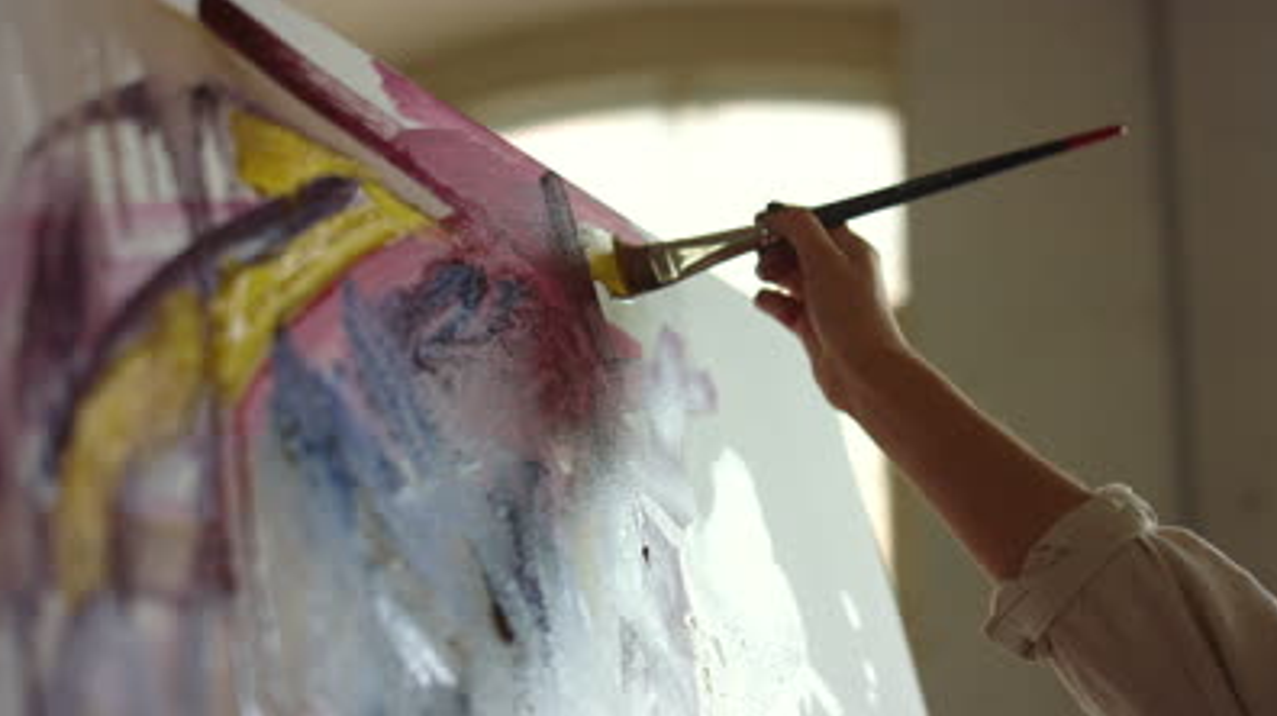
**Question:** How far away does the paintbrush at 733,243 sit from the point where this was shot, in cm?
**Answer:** Around 110.9 centimeters.

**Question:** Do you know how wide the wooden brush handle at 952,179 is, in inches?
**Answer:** About 0.4 inches across.

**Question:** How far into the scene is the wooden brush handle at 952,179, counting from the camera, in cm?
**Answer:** That's 110.8 centimeters.

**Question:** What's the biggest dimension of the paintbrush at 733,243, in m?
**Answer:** That's around 0.278 meters.

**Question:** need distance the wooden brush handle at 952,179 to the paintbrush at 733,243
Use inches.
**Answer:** Around 4.5 inches, point to point.

